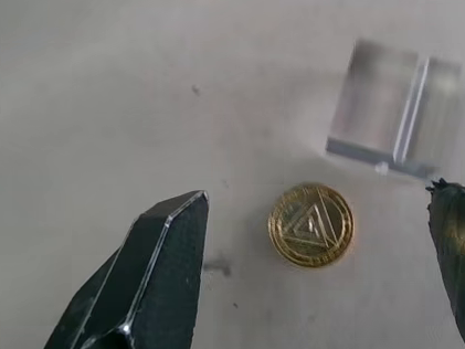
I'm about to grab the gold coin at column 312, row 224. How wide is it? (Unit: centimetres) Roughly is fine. 2
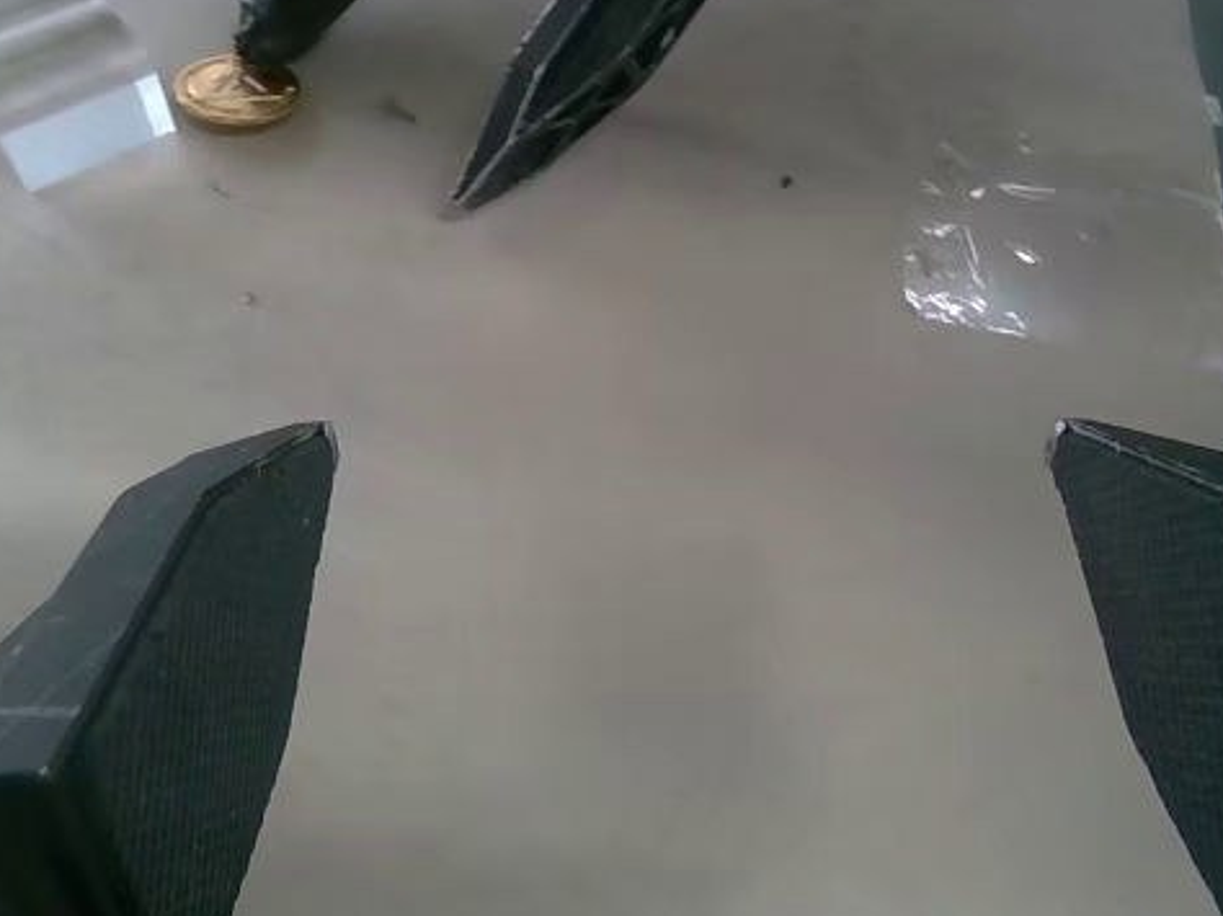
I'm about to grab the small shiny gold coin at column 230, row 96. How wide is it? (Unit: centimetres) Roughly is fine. 2
